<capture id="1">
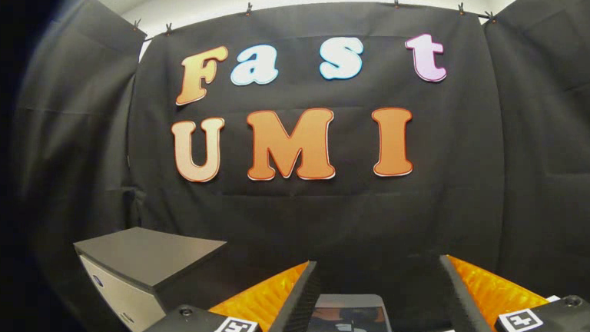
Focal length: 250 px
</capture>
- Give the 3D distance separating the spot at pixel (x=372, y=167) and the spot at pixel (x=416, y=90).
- I get 446 millimeters.
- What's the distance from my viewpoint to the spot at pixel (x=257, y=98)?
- It's 1077 millimeters away.
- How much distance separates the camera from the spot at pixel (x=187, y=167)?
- Roughly 1136 millimeters from the viewpoint.
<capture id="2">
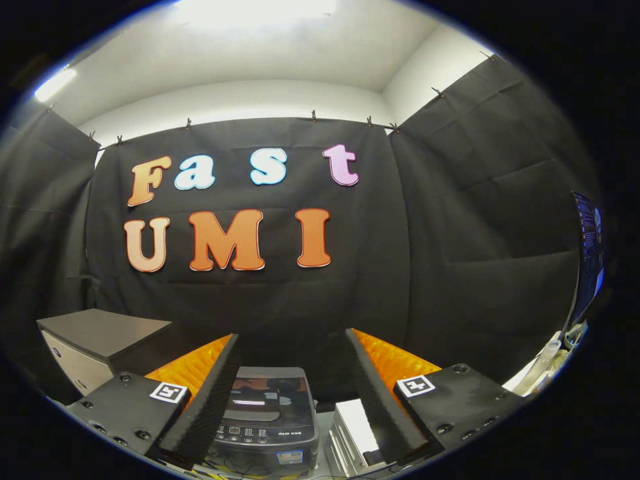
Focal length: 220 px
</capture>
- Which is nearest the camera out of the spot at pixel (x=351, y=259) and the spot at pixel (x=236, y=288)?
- Closer: the spot at pixel (x=236, y=288)
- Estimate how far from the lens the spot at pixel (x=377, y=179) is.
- That's 1170 millimeters.
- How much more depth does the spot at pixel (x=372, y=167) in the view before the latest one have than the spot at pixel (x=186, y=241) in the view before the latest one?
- About 290 millimeters.
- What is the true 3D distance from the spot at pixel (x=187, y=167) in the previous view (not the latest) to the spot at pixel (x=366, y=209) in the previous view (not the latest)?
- 863 millimeters
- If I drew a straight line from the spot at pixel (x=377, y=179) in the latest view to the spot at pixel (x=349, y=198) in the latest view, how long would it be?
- It's about 231 millimeters.
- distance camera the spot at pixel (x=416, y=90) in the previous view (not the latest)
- Around 948 millimeters.
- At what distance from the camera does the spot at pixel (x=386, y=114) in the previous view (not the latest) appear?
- 960 millimeters from the camera.
